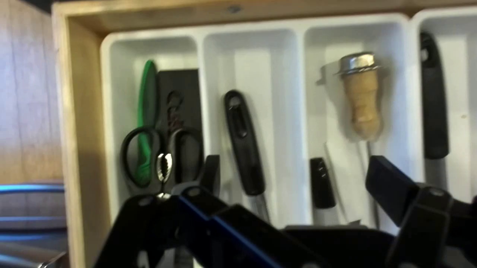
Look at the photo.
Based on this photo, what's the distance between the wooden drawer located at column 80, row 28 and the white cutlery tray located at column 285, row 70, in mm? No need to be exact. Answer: 189 mm
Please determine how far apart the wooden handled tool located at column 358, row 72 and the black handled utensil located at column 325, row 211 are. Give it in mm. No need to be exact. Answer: 136 mm
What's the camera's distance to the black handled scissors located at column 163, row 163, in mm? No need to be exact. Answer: 264 mm
